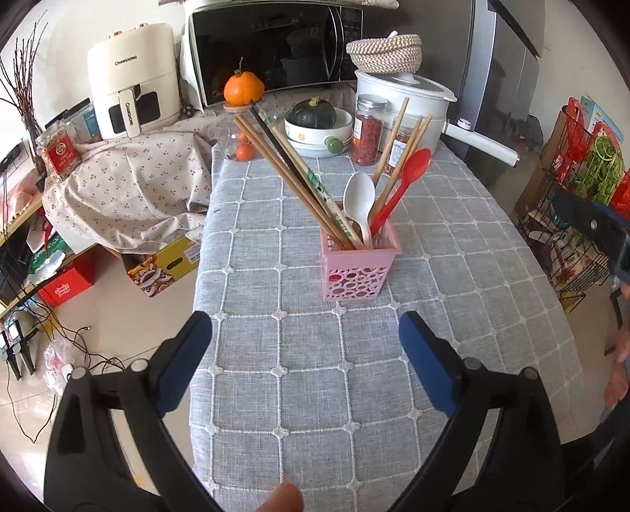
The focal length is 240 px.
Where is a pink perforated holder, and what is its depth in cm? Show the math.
Pixel: (351, 274)
Edges: (321, 263), (393, 259)
Size in pixels = sqrt((393 - 321)^2 + (263 - 259)^2) = 72 px
Actual size: about 7.2 cm
Depth = focal length * actual size / size in pixels = 240 * 7.2 / 72 = 24.0 cm
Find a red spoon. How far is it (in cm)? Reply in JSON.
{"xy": [416, 164], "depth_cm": 22.8}
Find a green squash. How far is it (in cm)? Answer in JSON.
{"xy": [314, 112], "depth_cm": 44.5}
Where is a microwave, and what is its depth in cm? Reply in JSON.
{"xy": [291, 45], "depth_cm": 43.3}
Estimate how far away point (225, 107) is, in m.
0.41
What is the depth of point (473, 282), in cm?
29.7
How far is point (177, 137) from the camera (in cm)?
46.7
